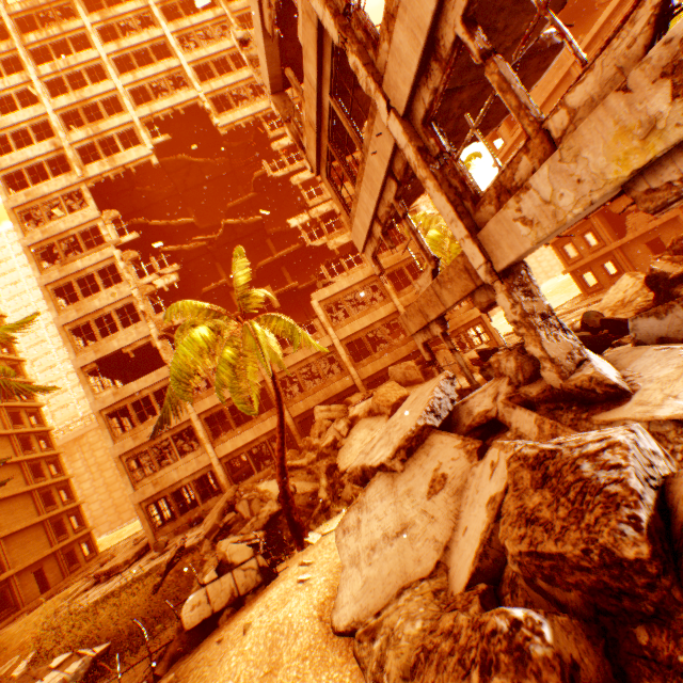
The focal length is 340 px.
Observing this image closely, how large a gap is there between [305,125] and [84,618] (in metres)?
19.2

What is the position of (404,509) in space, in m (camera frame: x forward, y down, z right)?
(5.64, 2.77, 1.05)

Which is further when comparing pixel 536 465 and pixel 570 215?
pixel 570 215

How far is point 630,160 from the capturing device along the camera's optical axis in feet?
9.90

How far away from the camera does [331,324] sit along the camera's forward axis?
2298 cm

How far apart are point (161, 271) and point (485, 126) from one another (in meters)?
21.4

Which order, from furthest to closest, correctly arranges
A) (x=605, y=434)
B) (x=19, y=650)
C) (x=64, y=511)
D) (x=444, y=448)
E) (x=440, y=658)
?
(x=64, y=511) → (x=19, y=650) → (x=444, y=448) → (x=605, y=434) → (x=440, y=658)

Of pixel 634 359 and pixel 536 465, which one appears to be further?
pixel 634 359

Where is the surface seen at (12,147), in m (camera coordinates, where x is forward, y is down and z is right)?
(25.28, -14.34, -24.37)

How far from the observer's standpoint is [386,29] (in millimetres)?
5148

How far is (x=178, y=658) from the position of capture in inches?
260

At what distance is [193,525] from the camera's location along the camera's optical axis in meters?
19.8

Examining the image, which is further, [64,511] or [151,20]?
[64,511]

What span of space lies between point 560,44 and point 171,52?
101 feet

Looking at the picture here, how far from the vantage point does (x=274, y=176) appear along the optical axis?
2472 centimetres

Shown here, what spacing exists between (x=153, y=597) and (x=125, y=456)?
10.5m

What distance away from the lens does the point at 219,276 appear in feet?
109

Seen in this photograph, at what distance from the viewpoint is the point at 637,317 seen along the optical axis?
5852 millimetres

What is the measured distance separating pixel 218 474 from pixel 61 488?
95.0 feet

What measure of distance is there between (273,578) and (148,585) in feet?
29.8

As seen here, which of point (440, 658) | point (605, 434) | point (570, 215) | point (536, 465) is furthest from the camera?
point (570, 215)

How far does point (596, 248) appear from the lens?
28.3 m

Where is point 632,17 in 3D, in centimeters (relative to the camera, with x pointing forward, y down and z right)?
(265, -251, 226)
